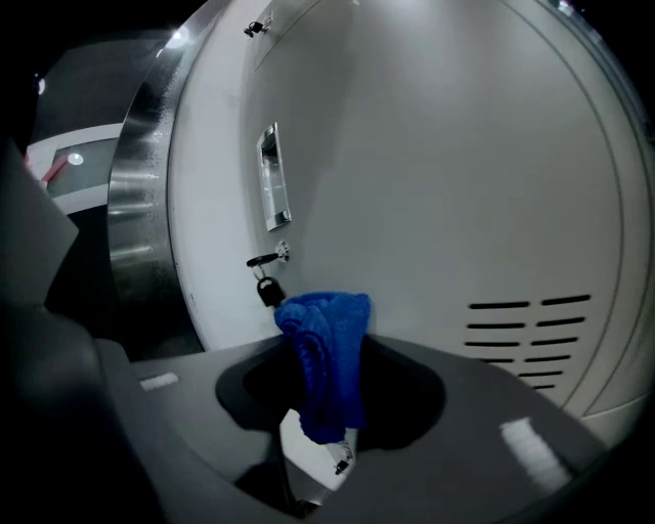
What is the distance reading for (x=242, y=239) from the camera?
8.05 inches

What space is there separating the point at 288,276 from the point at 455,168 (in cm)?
15.0

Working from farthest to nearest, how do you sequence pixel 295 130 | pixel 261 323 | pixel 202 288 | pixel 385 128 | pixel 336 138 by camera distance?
pixel 261 323 → pixel 202 288 → pixel 295 130 → pixel 336 138 → pixel 385 128

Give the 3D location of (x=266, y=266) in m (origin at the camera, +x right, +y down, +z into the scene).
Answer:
(-0.075, 0.008, 0.180)

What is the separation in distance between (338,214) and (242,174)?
0.192 metres

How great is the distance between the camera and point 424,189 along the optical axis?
2.43 inches

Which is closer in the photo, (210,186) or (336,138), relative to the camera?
(336,138)

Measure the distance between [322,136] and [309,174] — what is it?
0.029 m

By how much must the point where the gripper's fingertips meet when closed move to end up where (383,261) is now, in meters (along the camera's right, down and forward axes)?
(0.038, -0.052, -0.023)

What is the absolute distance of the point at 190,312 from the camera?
0.146 m

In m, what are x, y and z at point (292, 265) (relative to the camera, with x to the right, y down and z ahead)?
(-0.034, 0.006, 0.142)

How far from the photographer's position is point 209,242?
0.179m

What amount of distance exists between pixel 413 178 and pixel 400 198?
0.037ft

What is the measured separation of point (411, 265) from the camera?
7.3 cm

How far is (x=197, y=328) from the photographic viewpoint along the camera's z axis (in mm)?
146

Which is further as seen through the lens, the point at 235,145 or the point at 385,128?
the point at 235,145

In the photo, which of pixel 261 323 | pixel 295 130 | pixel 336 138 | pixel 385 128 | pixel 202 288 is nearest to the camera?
pixel 385 128

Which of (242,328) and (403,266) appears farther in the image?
(242,328)

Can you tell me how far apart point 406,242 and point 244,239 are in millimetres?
210

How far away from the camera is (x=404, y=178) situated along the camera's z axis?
0.217 ft

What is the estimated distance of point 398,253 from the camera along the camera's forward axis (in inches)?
3.02

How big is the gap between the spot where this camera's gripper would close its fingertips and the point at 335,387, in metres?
0.039

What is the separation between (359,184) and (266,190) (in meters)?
0.111

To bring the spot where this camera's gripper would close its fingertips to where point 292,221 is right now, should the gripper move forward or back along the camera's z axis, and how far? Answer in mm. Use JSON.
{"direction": "forward", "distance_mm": 24}

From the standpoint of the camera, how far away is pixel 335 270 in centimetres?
10.8

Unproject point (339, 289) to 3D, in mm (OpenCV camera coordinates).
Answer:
(8, 21, 109)

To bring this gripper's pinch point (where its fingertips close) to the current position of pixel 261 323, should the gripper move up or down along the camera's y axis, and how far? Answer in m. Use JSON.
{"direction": "down", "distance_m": 0.046}
